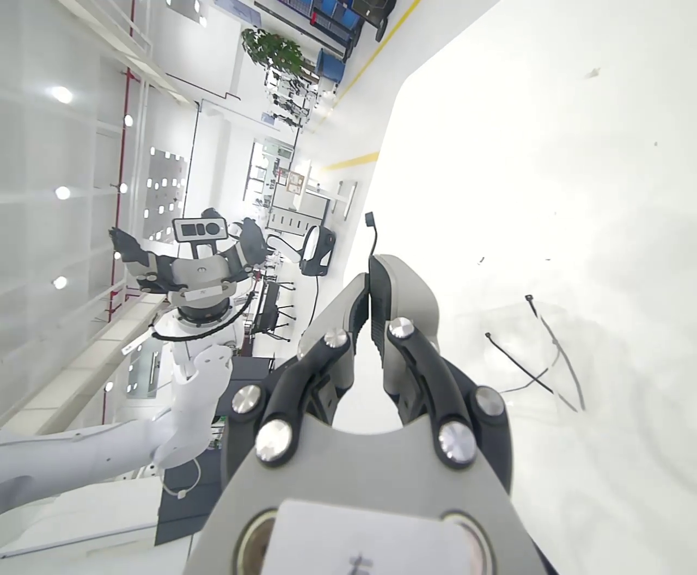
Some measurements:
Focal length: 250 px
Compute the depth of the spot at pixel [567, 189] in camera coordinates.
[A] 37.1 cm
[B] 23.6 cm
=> B
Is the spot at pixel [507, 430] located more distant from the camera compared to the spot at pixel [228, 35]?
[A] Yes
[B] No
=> B
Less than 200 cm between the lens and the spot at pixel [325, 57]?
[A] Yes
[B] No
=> B
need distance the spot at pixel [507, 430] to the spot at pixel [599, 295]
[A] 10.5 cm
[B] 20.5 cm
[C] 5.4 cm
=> B
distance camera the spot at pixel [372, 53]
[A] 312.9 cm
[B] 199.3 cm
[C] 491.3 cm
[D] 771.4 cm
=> A
